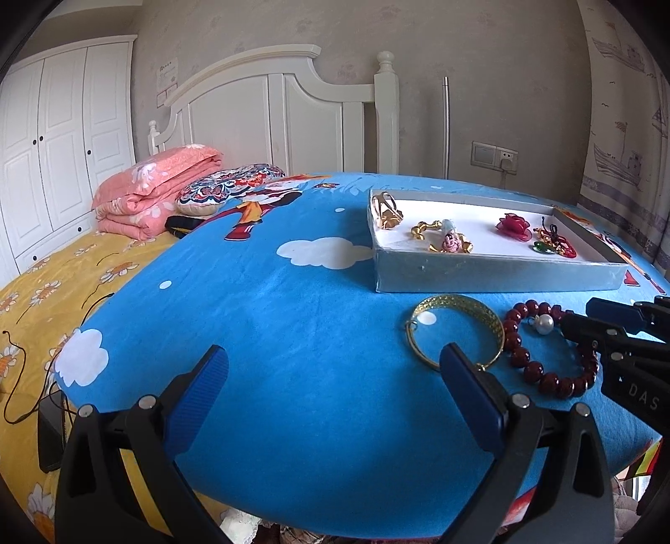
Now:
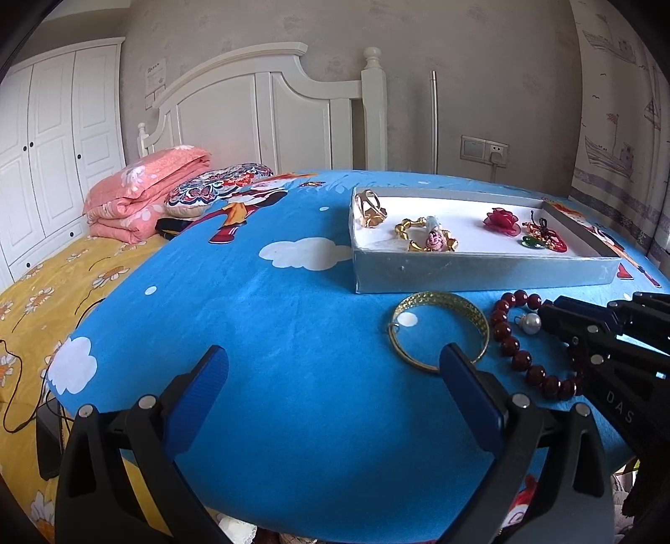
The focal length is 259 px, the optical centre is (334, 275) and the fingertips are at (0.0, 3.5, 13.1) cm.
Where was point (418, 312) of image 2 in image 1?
[438, 312]
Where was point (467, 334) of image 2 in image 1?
[482, 335]
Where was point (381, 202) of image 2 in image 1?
[397, 205]
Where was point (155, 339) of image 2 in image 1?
[171, 333]
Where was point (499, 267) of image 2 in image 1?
[512, 270]
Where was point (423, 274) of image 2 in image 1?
[441, 274]
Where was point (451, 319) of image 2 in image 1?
[466, 319]
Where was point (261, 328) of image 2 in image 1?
[281, 325]
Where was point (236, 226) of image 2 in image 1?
[252, 224]
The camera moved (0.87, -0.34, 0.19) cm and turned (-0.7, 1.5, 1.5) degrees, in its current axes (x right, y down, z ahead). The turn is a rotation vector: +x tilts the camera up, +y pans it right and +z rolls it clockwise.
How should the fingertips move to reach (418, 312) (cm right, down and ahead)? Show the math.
In image 1: (438, 312)
Lens distortion: too large to triangulate
Estimated depth ≈ 15.8 cm
Right of the camera ≈ 5.4 cm
Down from the camera ≈ 2.4 cm
From the fingertips = (right, down, depth) - fingertips = (5.4, 2.4, 15.8) - (0.0, 3.5, 13.1) = (5.4, -1.1, 2.7) cm
Would the fingertips close on that exact spot? no
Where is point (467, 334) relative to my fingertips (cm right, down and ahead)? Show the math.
In image 1: (482, 335)
Lens distortion: too large to triangulate
Estimated depth ≈ 13.7 cm
Right of the camera ≈ 8.0 cm
Down from the camera ≈ 3.5 cm
From the fingertips = (right, down, depth) - fingertips = (8.0, 3.5, 13.7) - (0.0, 3.5, 13.1) = (8.0, 0.0, 0.6) cm
Would the fingertips close on that exact spot? no
